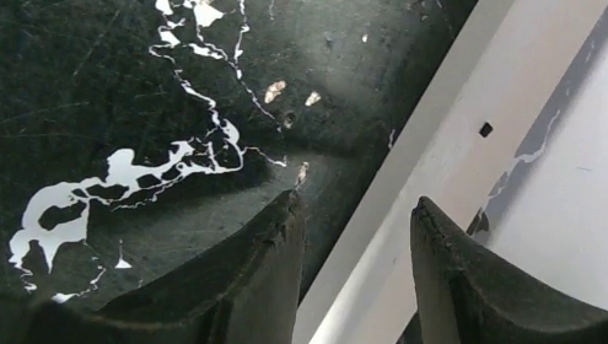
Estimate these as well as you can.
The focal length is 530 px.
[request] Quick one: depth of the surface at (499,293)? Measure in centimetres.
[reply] I'd estimate 7.8 cm.
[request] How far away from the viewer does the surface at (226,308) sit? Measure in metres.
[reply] Looks like 0.073 m.
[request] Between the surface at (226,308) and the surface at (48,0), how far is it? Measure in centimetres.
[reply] I'd say 8.4 cm.
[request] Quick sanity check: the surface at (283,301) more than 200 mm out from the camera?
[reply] no
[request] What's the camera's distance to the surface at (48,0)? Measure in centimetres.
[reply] The depth is 11.9 cm.
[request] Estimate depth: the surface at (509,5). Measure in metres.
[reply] 0.150 m from the camera.
